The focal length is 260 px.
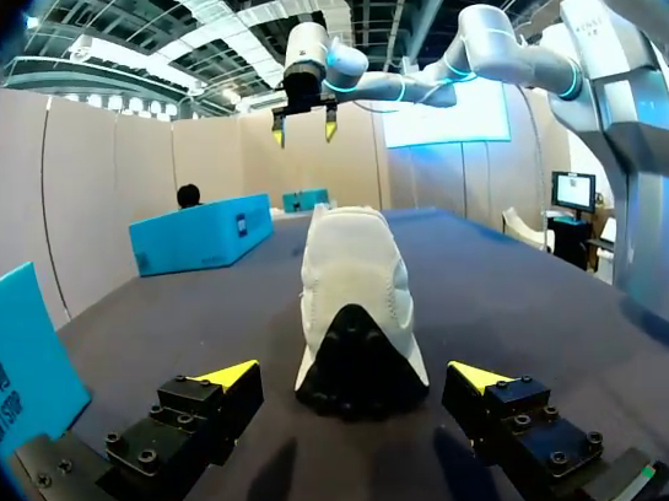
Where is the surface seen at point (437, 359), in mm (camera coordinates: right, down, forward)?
(81, 86, 182)

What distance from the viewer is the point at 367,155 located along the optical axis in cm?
233.9

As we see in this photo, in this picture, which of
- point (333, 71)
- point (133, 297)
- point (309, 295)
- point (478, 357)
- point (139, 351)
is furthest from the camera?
point (333, 71)

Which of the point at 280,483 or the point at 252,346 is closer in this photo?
the point at 280,483

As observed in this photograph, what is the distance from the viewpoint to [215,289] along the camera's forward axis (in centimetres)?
40.4

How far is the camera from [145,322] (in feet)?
0.98

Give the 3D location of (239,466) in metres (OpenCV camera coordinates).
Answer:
(-0.059, 0.122, 0.104)

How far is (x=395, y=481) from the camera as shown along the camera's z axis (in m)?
0.09

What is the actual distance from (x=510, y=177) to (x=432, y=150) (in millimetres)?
785

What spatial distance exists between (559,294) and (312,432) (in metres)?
0.32

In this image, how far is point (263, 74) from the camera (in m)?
4.39

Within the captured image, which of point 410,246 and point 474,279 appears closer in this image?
point 474,279

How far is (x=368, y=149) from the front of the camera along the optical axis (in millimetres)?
2319

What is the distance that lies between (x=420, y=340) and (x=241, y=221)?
52.9 cm

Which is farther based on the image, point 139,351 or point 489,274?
point 489,274

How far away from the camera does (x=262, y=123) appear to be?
99.46 inches

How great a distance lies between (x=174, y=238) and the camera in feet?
1.71

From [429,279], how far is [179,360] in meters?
0.33

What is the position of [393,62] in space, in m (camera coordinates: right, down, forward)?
(1.193, -4.226, 4.557)

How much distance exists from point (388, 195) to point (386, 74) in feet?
5.92

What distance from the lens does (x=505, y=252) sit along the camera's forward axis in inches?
16.18

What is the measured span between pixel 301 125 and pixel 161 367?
8.616ft

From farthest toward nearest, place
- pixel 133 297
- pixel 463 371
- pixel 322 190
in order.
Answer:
pixel 322 190
pixel 133 297
pixel 463 371
